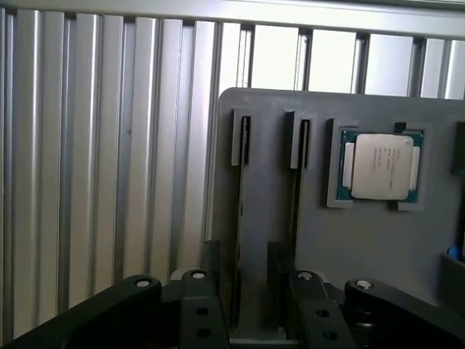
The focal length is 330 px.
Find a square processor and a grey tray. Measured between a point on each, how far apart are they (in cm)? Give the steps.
Square processor: at (379, 167), depth ≈ 20.7 cm
Grey tray: at (367, 245), depth ≈ 22.5 cm
Gap across the image ≈ 5.5 cm
Depth gap = 22.5 − 20.7 = 1.8 cm
Total distance = √(gap across the image² + depth gap²) = √(5.5² + 1.8²) = 5.8 cm
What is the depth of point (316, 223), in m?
0.224
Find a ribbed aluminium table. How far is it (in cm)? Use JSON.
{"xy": [77, 161], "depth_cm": 22.8}
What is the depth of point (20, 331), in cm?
23.6
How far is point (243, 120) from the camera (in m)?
0.191
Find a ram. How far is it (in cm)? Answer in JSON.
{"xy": [239, 229], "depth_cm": 21.8}
